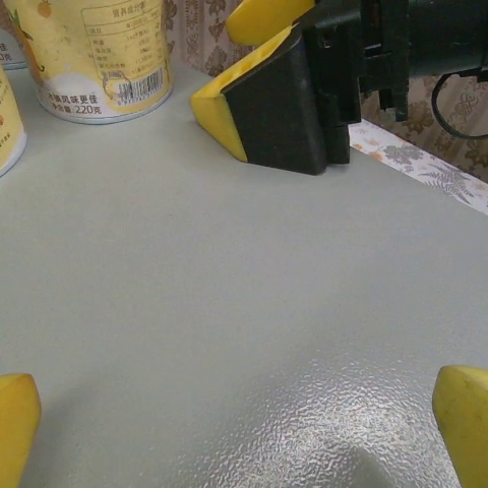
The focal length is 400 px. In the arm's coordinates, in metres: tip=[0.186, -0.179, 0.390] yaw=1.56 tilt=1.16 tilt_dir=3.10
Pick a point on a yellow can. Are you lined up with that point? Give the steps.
Yellow can: pixel (97, 53)
Going straight down, the gripper lands at: (230, 423)
Gap right in the picture ~ -0.059 m
Gap up in the picture ~ 0.142 m
Picture right, in the arm's axes = (cos(yaw), sin(yaw)) = (cos(1.56), sin(1.56)) = (0.011, 1.000)
Picture up, in the arm's axes = (-sin(yaw), cos(yaw)) = (-1.000, 0.011)
Move = gap right * picture right + gap up * picture up = -0.059 * (0.011, 1.000) + 0.142 * (-1.000, 0.011) = (-0.143, -0.057) m
Target = tip + move = (0.186, -0.179) + (-0.143, -0.057) = (0.043, -0.236) m
Length of the move = sqrt((-0.143)**2 + (-0.057)**2) = 0.154 m
Lined up (within 0.02 m)? 0.154 >= 0.02, so no
